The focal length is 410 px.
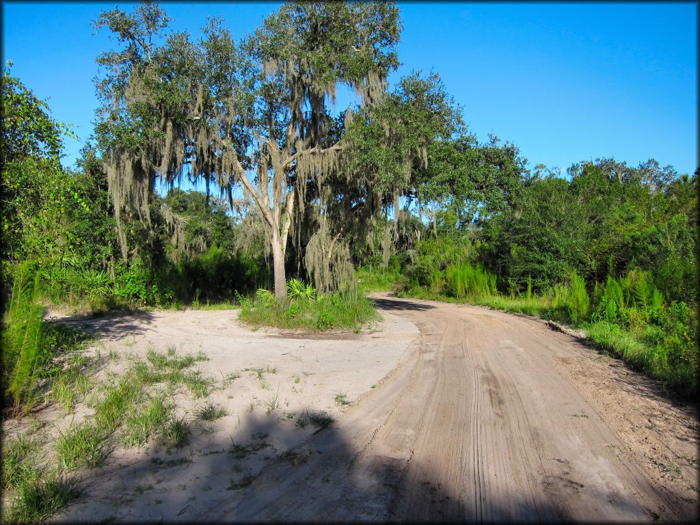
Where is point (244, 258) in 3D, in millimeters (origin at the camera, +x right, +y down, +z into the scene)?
(-5268, -188, 20406)

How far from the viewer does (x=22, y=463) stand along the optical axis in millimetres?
3561

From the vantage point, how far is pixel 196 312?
13.9 meters

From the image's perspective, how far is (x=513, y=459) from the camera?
12.2 feet

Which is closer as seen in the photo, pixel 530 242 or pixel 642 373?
pixel 642 373

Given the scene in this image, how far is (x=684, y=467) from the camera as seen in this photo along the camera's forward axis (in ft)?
11.8

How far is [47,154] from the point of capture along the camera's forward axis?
17.6 ft

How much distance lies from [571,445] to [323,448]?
2417mm

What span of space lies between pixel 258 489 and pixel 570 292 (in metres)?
14.1

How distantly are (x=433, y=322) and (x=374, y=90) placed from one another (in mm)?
7360

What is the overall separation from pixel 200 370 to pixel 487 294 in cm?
1555

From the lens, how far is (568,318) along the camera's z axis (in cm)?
1223

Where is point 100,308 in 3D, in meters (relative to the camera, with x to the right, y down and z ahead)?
(-7.25, 1.34, 11.91)

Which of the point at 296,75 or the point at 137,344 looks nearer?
the point at 137,344

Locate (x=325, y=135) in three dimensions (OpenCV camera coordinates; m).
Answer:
(-0.81, -4.12, 13.23)

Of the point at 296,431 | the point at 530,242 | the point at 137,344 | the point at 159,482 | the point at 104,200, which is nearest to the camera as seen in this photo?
the point at 159,482

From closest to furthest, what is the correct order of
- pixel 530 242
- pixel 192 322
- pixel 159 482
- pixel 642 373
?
pixel 159 482 → pixel 642 373 → pixel 192 322 → pixel 530 242

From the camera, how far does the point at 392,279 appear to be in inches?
1155

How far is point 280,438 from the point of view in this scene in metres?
4.15

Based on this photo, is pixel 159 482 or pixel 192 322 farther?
pixel 192 322

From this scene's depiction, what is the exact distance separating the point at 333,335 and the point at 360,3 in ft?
33.0

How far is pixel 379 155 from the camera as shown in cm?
1126

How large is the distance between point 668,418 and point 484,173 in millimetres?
9546
